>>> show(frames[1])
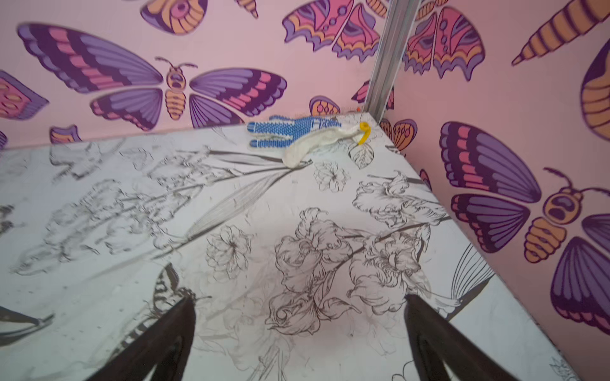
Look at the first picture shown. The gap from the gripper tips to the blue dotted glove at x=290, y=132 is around three hundred twenty-two millimetres.
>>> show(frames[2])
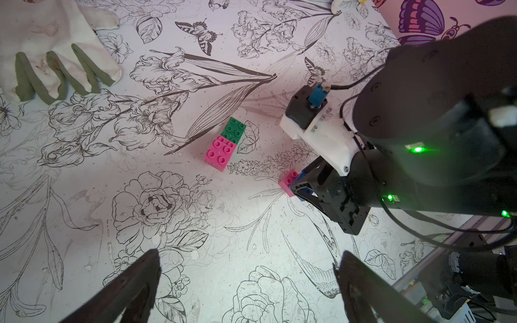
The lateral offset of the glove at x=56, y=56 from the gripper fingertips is two hundred ninety-nine millimetres left.
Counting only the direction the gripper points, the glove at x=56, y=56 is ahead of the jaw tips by two hundred fifty-four millimetres.
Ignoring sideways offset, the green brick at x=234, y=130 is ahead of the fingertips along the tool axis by two hundred thirty-one millimetres.
